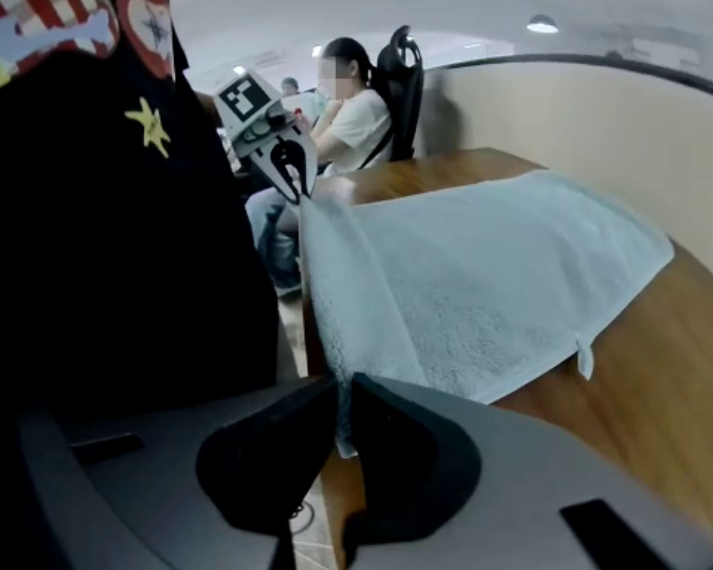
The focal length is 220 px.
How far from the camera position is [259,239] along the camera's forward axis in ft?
2.905

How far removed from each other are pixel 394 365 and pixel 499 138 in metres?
0.705

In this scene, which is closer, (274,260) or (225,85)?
(225,85)

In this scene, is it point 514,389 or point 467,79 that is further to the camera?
point 467,79

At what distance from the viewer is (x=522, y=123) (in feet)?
1.368

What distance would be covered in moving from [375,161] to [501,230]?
64.5 centimetres

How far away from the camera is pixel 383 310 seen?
6.95 inches

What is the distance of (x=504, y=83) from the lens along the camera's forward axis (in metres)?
0.399

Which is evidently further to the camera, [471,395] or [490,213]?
[490,213]

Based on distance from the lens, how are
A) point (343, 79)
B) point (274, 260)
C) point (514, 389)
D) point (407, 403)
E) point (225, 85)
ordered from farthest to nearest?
point (274, 260)
point (343, 79)
point (225, 85)
point (514, 389)
point (407, 403)

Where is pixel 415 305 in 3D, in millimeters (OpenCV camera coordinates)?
(49, 17, 184)

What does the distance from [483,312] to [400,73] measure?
79.0 cm

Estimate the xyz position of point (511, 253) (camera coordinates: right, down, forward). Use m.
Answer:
(0.168, -0.032, 0.216)

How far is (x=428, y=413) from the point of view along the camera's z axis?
7.4 cm

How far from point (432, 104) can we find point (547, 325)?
3.103ft

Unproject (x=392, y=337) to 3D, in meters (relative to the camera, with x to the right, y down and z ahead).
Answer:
(0.026, 0.038, 0.161)

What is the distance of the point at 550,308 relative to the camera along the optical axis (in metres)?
0.165

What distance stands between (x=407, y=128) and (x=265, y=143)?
1.860 feet

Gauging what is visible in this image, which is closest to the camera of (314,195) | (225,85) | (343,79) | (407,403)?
(407,403)

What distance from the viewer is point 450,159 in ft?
1.677

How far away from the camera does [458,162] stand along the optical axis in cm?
48.6

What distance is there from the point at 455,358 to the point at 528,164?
563 mm

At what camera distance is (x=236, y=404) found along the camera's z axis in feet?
0.234
